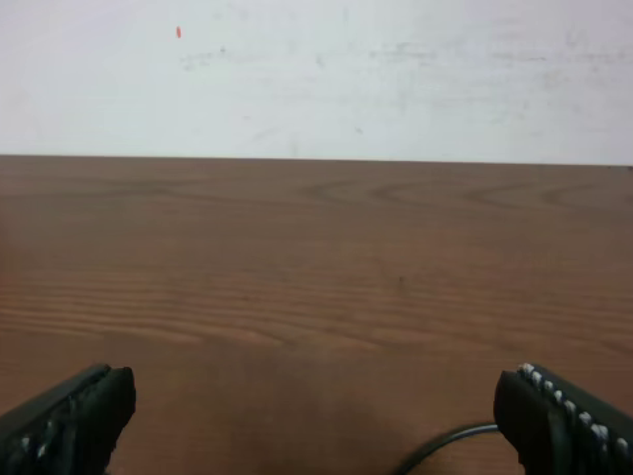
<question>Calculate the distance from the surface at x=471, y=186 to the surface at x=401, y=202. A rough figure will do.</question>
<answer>roughly 0.10m</answer>
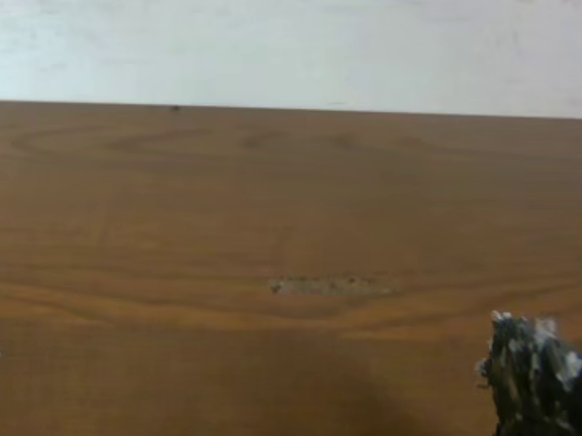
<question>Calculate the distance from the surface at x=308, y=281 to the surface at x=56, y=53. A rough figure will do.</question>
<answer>roughly 0.40m</answer>
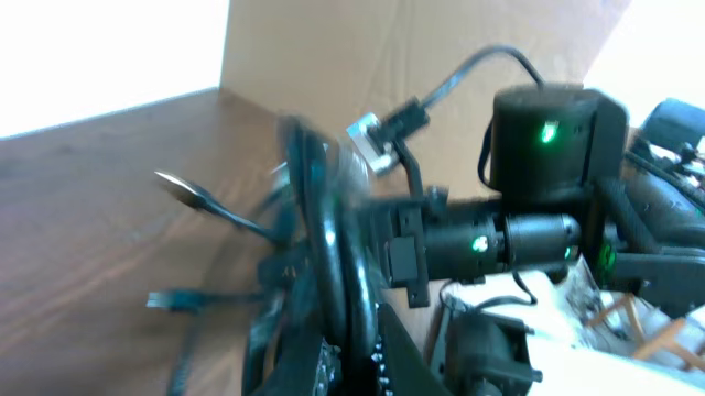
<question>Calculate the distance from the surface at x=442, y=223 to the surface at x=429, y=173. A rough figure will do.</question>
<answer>roughly 0.65m</answer>
